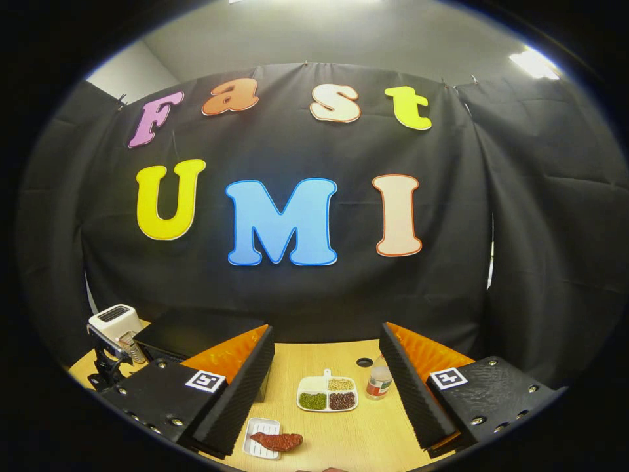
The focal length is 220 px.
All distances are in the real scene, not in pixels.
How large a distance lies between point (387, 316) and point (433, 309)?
0.177 metres

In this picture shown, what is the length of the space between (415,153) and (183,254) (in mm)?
851

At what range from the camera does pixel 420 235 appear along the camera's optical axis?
0.606m

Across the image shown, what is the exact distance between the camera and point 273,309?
0.611 m

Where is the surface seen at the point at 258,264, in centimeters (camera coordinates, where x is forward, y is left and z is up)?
(60.0, 16.7, -9.5)

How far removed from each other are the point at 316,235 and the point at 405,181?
0.343m

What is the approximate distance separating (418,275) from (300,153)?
22.54 inches

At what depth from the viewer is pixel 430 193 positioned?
59.9cm

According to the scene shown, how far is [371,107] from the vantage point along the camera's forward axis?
23.15 inches

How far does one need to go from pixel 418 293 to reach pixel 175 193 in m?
0.888

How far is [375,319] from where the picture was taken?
0.623 meters

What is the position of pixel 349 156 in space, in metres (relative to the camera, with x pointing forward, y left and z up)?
(0.592, -0.105, 0.277)

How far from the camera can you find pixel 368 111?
588 mm

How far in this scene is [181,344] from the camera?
0.594 metres

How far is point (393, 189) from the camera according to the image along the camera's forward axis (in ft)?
1.970

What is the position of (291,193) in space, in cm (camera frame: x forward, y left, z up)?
(59.2, 6.8, 13.9)

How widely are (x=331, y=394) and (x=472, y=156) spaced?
984 millimetres

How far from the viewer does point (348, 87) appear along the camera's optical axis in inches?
23.00
